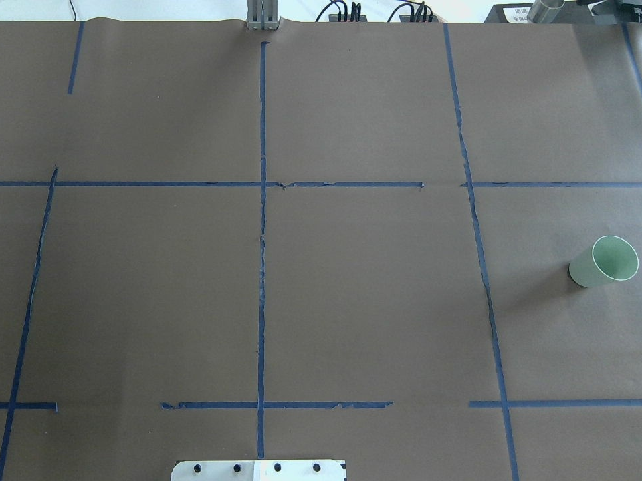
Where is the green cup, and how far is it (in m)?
(611, 257), 0.806 m
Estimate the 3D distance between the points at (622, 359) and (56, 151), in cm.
109.5
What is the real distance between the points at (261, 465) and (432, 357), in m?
0.331
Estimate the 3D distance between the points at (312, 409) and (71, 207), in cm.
56.7
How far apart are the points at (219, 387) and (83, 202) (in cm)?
43.0
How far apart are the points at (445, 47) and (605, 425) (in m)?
0.783
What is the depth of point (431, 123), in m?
0.946
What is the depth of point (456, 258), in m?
0.850
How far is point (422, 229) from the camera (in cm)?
86.5
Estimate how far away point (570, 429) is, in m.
0.747
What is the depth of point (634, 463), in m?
0.735
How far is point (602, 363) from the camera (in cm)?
78.8
